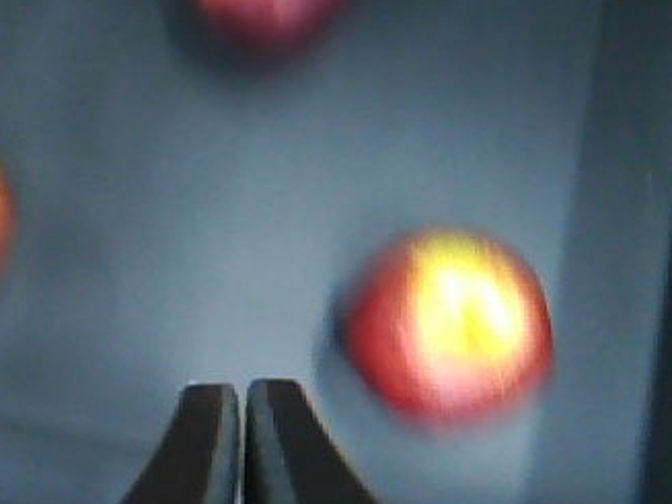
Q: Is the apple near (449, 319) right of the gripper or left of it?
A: Right
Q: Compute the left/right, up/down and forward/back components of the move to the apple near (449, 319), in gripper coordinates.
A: 7.7 cm right, then 9.9 cm down, then 22.4 cm forward
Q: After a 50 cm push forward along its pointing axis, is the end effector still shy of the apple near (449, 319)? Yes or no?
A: No
